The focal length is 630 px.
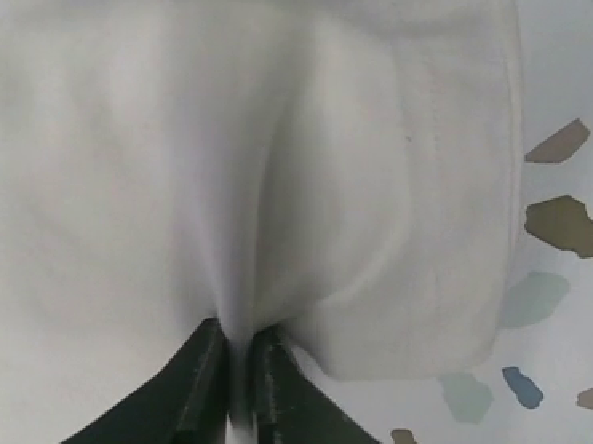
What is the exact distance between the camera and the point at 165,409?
0.089 metres

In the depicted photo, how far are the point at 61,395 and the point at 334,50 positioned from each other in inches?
4.41

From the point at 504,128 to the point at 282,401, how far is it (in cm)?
7.2

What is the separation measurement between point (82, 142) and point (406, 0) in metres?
0.071

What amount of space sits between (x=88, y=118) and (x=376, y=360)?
0.087m

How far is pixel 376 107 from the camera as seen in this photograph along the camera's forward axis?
0.124 meters

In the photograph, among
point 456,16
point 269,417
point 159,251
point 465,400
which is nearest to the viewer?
point 269,417

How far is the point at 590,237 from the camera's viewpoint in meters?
0.140

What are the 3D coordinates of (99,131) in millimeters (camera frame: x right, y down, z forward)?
(-41, -19, 128)

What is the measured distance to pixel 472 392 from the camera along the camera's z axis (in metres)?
0.160

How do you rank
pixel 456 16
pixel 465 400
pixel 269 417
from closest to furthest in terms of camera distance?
pixel 269 417 → pixel 456 16 → pixel 465 400

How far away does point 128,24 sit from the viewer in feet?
0.390

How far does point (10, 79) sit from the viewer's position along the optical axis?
0.123m

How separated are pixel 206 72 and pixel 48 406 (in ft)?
0.330

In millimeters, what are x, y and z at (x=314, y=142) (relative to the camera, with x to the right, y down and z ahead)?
(4, -16, 128)

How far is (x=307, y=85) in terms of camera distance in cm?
12.3

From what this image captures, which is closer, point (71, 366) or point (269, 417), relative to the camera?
point (269, 417)

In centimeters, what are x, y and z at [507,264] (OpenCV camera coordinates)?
(4.7, 1.0, 14.1)

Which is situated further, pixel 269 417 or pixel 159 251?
pixel 159 251

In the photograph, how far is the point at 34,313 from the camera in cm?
14.8

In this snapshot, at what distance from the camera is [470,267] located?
141mm

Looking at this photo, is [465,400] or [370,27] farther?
[465,400]

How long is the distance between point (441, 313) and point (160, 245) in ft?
0.219
